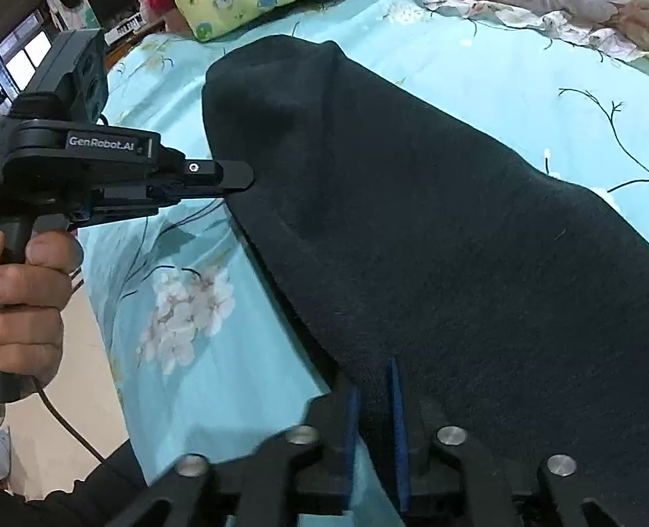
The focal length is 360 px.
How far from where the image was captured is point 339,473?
0.07 metres

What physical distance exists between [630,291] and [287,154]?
190mm

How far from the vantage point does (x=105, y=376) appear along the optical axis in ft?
3.76

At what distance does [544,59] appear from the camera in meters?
0.24

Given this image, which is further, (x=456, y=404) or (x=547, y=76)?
(x=547, y=76)

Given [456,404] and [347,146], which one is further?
[347,146]

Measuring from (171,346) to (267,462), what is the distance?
0.479 ft

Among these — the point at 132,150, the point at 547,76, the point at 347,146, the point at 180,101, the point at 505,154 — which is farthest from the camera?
the point at 180,101

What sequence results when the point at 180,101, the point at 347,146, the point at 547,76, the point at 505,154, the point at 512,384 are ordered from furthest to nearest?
the point at 180,101
the point at 547,76
the point at 347,146
the point at 505,154
the point at 512,384

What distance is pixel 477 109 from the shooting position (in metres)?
0.23

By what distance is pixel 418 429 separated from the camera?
0.08 m

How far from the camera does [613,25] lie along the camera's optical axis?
0.695 ft

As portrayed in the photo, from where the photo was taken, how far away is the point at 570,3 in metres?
0.23

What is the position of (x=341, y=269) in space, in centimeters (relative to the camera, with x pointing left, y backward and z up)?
(-0.8, -16.8, -0.3)

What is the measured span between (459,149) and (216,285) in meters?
0.16

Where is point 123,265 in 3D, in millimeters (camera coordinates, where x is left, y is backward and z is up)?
(163, -257, 0)

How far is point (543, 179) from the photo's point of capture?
0.14 metres

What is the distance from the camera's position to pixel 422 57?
28.5 centimetres

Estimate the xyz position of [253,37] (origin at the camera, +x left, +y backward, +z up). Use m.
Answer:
(0.101, -0.395, 0.291)

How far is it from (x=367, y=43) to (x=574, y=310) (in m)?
0.33

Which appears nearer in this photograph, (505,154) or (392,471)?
(392,471)

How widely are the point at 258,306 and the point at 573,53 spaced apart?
1.127 feet

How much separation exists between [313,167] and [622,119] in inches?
8.91
